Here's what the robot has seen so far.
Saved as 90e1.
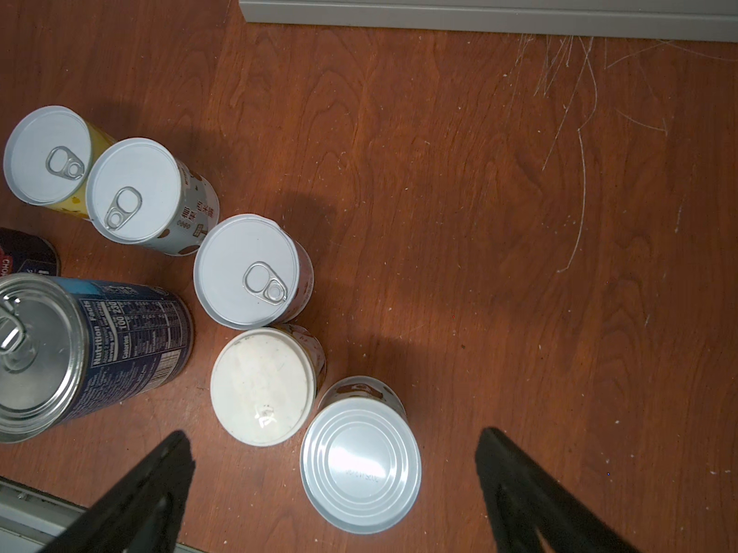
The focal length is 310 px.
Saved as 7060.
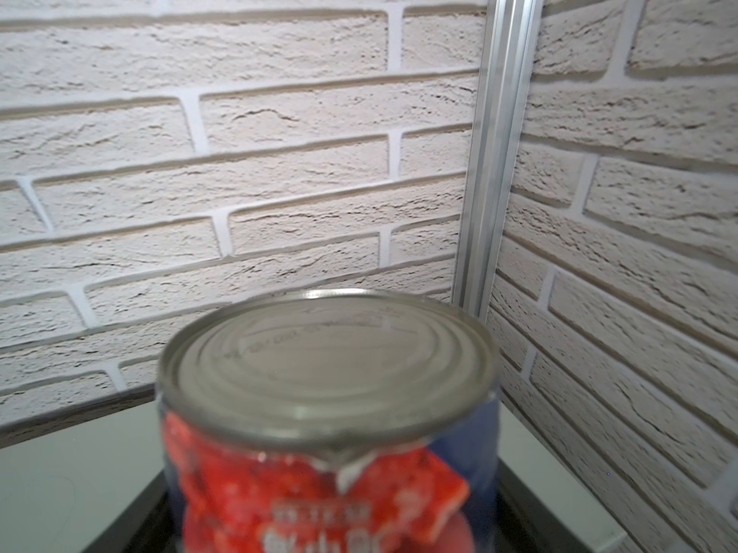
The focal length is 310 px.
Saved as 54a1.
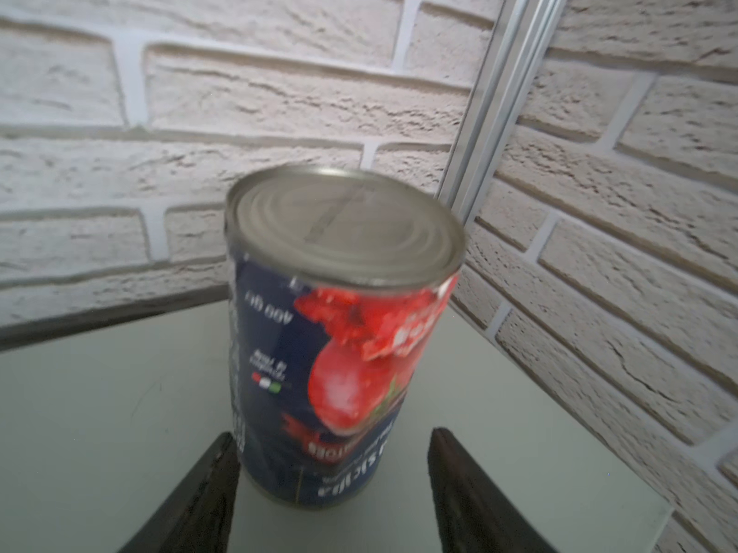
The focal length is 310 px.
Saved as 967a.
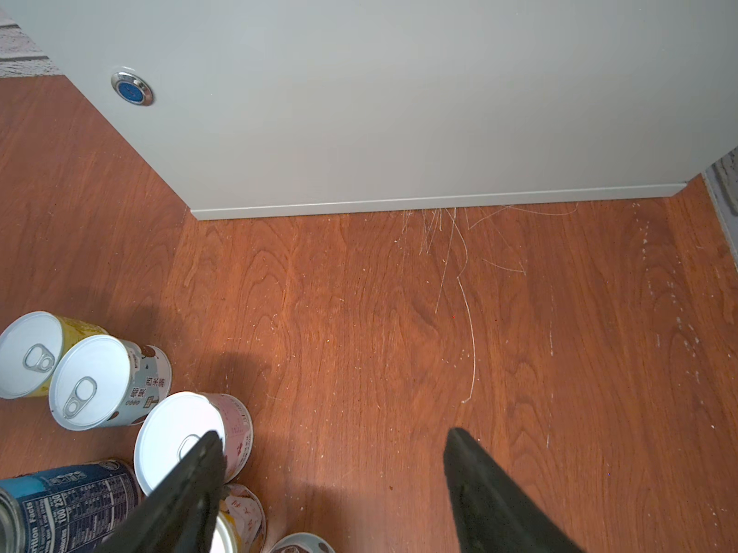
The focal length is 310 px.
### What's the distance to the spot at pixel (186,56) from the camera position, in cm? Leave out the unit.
19.0

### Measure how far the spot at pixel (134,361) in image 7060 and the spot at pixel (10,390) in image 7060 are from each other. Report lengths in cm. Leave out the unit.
11.8

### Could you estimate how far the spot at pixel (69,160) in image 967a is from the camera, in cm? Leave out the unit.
40.9

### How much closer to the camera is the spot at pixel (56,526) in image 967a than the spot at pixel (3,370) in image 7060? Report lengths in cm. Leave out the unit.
7.6

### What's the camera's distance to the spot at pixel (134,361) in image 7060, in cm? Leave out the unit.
31.4

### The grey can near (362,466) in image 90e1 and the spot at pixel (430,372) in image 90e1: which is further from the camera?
spot at pixel (430,372) in image 90e1

